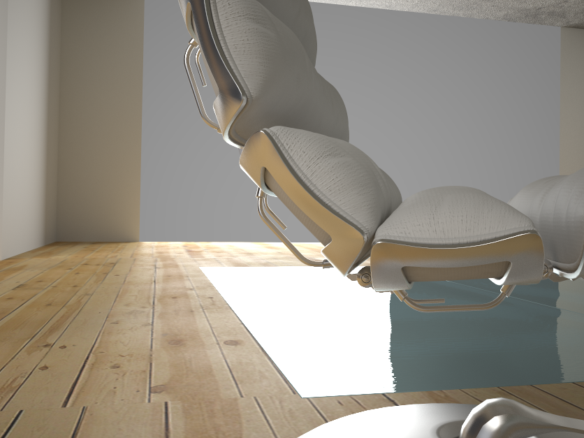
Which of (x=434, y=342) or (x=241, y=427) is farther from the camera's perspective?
(x=434, y=342)

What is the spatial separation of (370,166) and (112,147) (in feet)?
18.4

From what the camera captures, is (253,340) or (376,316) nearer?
(253,340)

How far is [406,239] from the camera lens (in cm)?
46

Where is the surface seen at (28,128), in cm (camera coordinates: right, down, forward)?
(-185, -64, 436)

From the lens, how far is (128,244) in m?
5.51

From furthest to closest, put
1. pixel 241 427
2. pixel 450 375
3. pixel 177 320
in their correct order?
pixel 177 320 > pixel 450 375 > pixel 241 427

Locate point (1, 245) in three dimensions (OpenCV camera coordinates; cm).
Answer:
(-171, 15, 369)

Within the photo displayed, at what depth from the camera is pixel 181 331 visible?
5.39ft

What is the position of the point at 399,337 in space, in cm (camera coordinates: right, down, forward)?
(28, 30, 159)

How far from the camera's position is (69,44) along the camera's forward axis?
226 inches

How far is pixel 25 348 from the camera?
1430 millimetres

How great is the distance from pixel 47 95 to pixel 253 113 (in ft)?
16.6

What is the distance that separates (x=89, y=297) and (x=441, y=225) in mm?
1969

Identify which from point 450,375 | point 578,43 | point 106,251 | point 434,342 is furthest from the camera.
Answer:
point 578,43

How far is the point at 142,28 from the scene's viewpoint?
5.88 metres

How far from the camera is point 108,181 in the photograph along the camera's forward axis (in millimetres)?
5837

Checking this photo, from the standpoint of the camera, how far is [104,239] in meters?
5.84

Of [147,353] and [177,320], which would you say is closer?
[147,353]

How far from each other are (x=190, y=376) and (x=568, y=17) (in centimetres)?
666

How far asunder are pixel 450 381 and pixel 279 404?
359mm

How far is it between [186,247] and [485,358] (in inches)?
157

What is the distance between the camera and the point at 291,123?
620 mm
